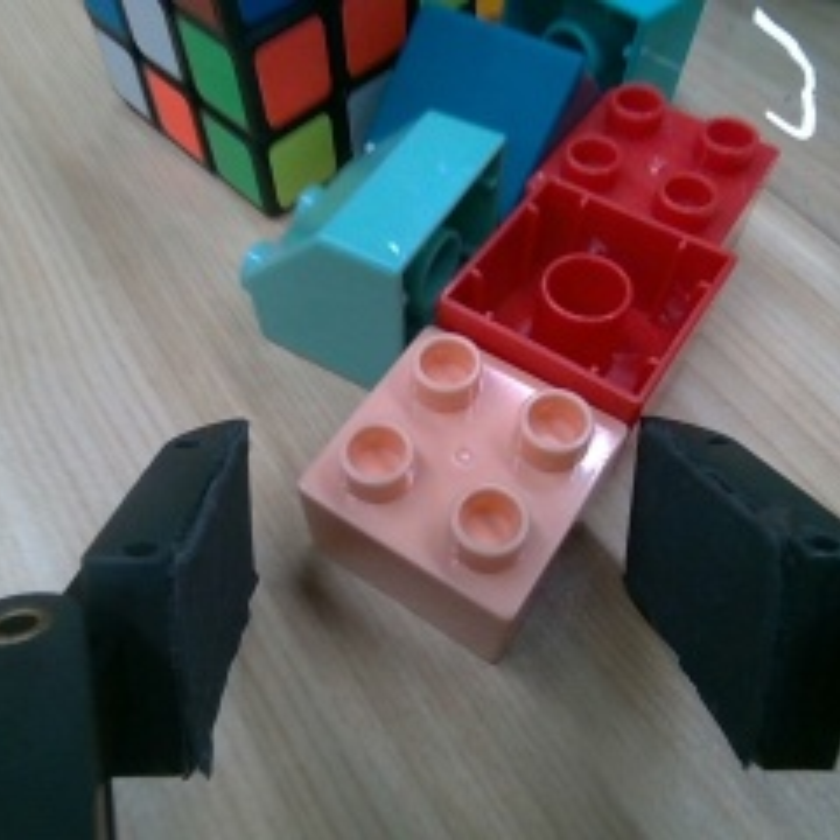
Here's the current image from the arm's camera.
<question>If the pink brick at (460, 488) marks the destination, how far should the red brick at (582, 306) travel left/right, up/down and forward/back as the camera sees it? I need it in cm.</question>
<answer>Left 2.1 cm, down 2.6 cm, back 1.9 cm.</answer>
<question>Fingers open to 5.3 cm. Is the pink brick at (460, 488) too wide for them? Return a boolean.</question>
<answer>False</answer>
